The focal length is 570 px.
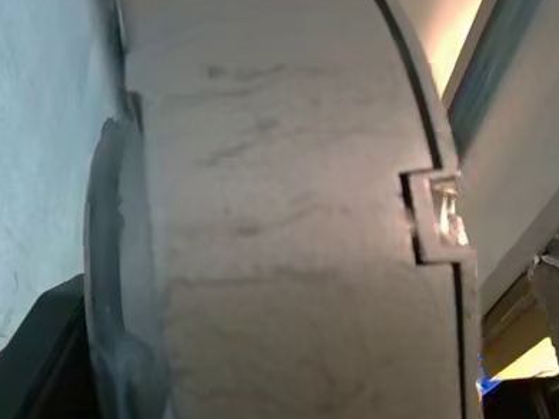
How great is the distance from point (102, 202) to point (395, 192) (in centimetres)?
3.4

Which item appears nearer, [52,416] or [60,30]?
[52,416]

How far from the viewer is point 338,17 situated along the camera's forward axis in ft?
0.24

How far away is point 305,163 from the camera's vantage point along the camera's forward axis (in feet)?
0.20

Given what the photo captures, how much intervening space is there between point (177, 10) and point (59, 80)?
13.69 inches

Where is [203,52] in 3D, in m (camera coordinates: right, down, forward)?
(-0.009, -0.019, 0.069)

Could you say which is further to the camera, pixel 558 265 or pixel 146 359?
pixel 558 265

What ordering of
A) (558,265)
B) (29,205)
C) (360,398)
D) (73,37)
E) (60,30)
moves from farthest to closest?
1. (73,37)
2. (60,30)
3. (29,205)
4. (558,265)
5. (360,398)

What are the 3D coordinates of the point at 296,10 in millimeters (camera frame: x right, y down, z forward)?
(2, -26, 73)

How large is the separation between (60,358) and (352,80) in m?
0.05

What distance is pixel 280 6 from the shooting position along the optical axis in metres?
0.07

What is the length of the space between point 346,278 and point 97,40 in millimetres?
537

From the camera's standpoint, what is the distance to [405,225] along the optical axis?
0.06 metres

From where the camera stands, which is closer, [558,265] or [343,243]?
[343,243]

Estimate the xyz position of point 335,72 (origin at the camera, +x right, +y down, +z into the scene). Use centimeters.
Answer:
(0.7, -1.6, 6.7)

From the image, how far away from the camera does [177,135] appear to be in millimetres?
63

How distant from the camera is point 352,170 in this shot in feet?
0.20

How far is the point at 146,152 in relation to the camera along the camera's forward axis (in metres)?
0.06

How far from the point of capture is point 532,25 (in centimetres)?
54.6

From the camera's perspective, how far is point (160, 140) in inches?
2.49

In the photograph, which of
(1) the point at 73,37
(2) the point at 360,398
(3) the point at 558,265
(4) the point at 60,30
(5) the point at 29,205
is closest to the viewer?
(2) the point at 360,398

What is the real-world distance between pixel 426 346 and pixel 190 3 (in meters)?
0.05

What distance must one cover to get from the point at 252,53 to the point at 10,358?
4.7 cm
